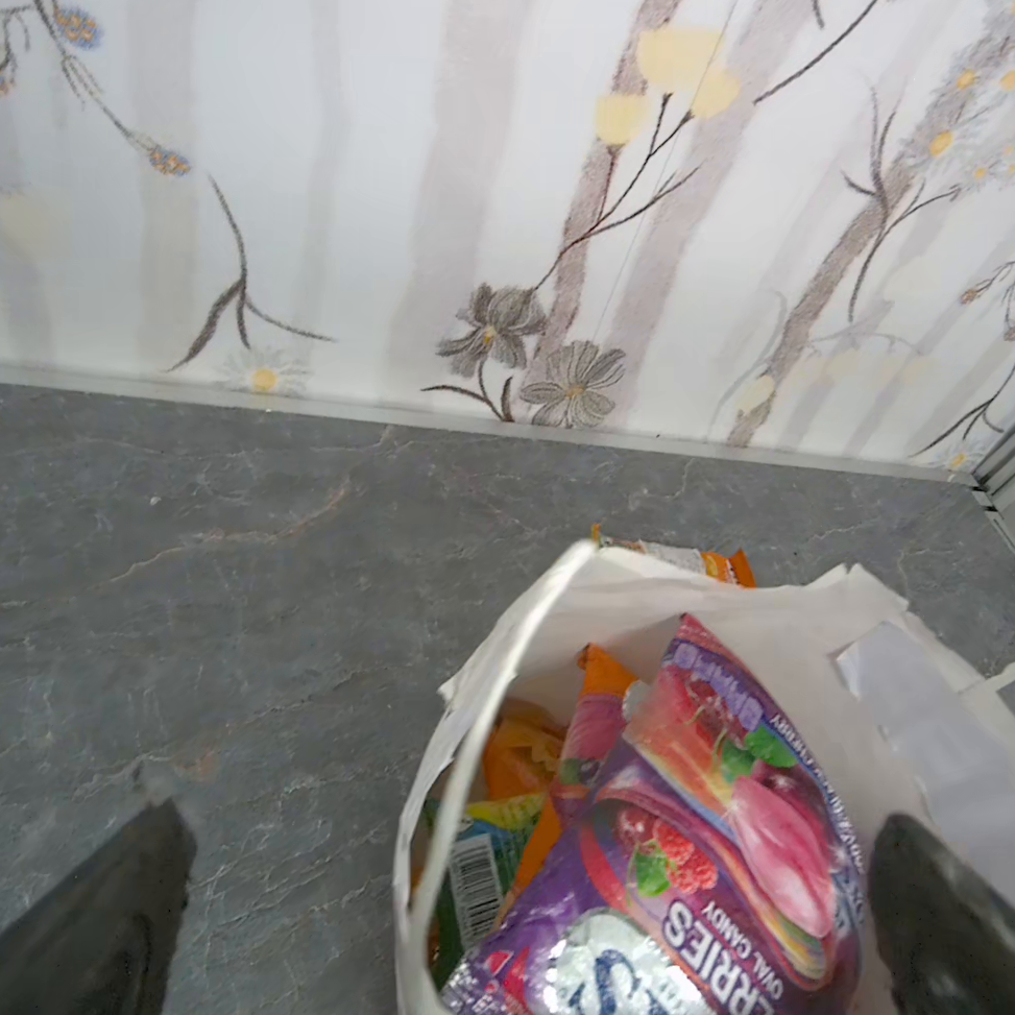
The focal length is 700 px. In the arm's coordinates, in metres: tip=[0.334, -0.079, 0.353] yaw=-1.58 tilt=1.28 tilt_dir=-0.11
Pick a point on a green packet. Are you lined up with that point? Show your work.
Green packet: pixel (497, 825)
Going straight down, the gripper lands: below the picture
Error right in the picture ≈ 0.052 m
Error up in the picture ≈ 0.070 m
Picture right, in the arm's axes = (cos(yaw), sin(yaw)) = (cos(-1.58), sin(-1.58)) = (-0.009, -1.000)
Picture up, in the arm's axes = (-sin(yaw), cos(yaw)) = (1.000, -0.009)
Move = error right · picture right + error up · picture up = 0.052 · (-0.009, -1.000) + 0.070 · (1.000, -0.009) = (0.070, -0.053) m
Goal = tip + move = (0.334, -0.079) + (0.070, -0.053) = (0.404, -0.132) m
Distance to move = √(0.070² + (-0.053)²) = 0.088 m
Lined up (within 0.02 m)? 0.088 ≥ 0.02, so no
